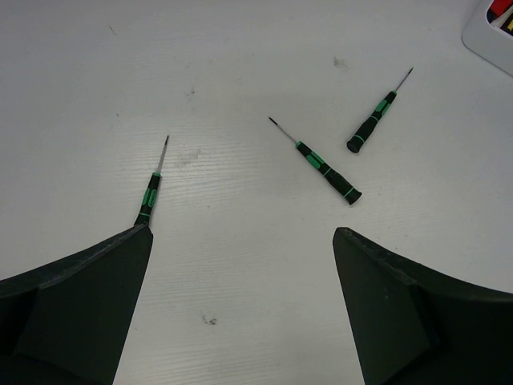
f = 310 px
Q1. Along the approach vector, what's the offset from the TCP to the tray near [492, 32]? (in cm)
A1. 32.2 cm from the fingertips.

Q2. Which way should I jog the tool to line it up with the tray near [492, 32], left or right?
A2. The answer is right.

